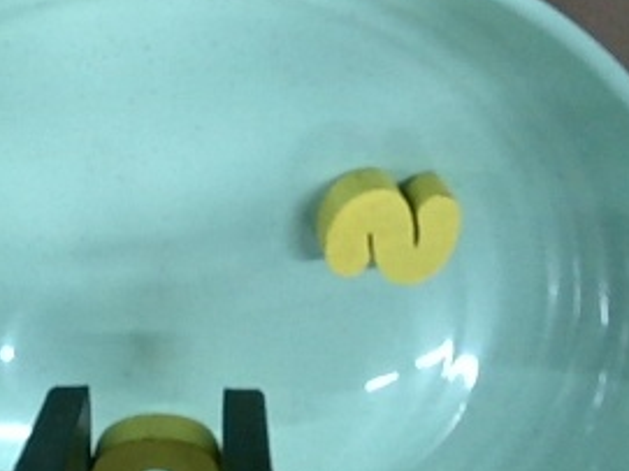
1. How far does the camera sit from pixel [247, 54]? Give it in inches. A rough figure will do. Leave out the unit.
6
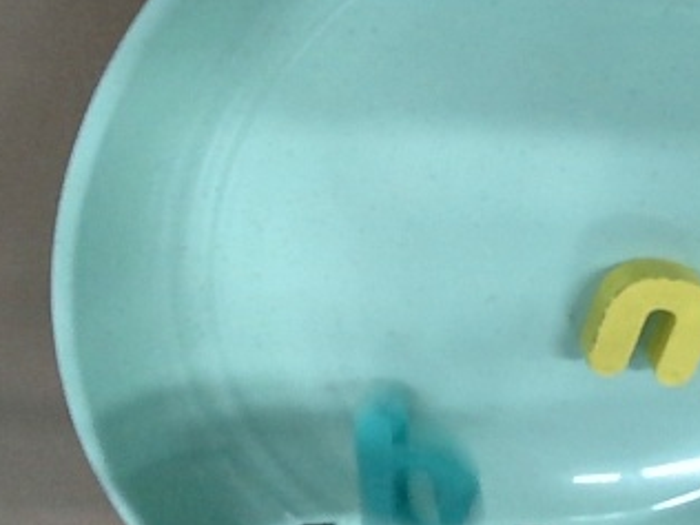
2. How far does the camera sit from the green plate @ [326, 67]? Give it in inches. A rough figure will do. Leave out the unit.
6
